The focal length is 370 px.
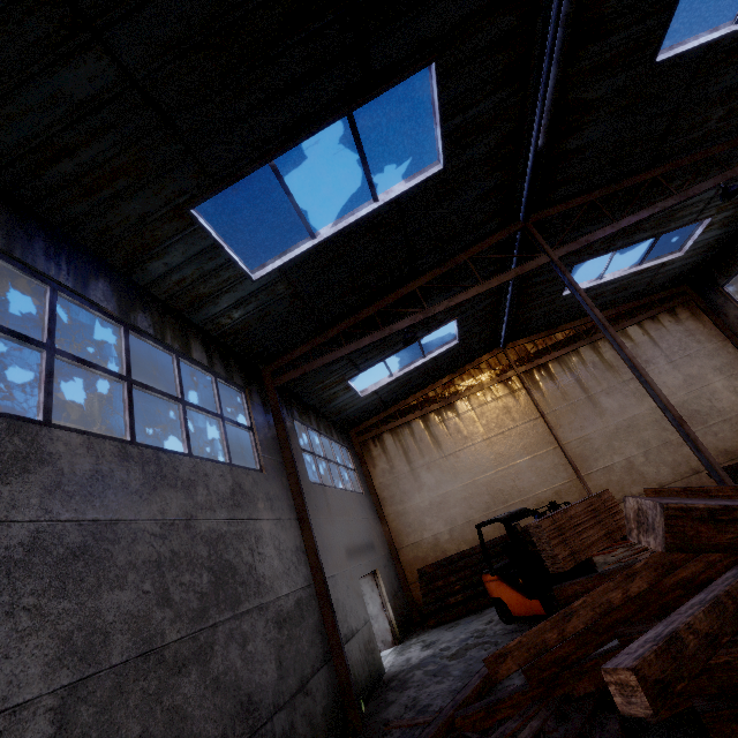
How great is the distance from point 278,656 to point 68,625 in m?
3.53

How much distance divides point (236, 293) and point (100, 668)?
601 centimetres

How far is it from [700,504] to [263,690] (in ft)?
19.4

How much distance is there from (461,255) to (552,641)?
8.31 meters

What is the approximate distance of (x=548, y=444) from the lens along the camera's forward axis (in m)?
15.1

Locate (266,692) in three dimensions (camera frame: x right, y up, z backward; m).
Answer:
(-1.43, -4.53, -5.16)

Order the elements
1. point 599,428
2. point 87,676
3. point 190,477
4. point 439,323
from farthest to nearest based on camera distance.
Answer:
point 599,428 → point 439,323 → point 190,477 → point 87,676

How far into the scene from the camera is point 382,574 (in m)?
12.6

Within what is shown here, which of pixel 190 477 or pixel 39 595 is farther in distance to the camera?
pixel 190 477

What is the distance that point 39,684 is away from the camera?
9.50 ft

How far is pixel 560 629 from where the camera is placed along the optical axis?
424 cm

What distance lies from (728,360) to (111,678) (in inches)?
794

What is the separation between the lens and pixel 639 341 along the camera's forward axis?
51.2 feet

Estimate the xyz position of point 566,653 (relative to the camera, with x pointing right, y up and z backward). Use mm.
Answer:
(2498, -3590, -4660)

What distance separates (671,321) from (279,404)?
54.2ft

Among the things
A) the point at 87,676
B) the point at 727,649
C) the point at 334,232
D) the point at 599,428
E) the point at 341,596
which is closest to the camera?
the point at 727,649

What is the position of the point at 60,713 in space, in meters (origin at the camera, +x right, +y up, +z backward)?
(-2.46, -2.74, -2.94)

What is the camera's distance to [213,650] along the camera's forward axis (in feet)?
15.1

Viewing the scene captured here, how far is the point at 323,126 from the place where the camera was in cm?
560

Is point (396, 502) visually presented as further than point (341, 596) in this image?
Yes

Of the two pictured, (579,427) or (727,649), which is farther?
(579,427)

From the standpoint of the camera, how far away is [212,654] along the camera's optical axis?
457cm

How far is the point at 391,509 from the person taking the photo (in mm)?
15711
